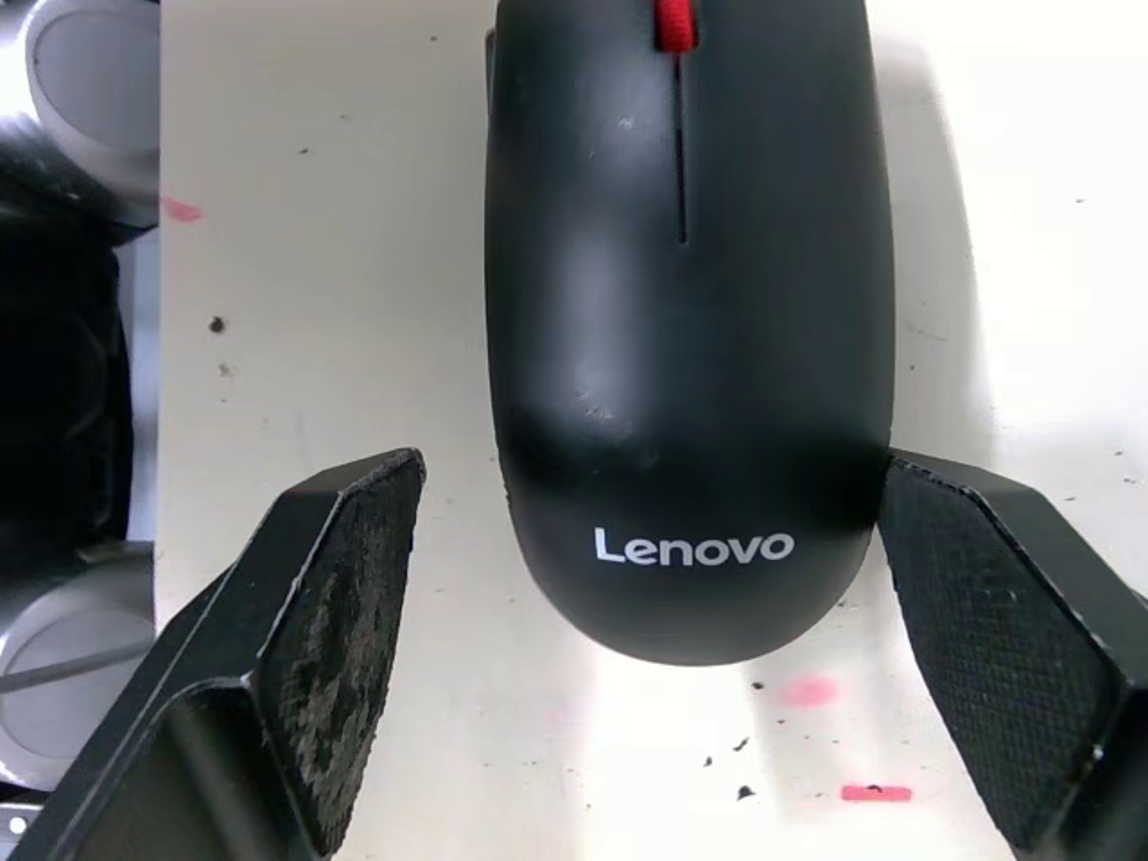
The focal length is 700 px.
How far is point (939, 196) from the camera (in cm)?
11.7
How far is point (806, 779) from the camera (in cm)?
11.8
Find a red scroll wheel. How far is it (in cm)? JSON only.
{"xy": [675, 27], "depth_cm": 9.2}
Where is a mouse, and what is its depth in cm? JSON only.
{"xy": [691, 330], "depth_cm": 9.1}
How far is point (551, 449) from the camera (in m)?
0.10
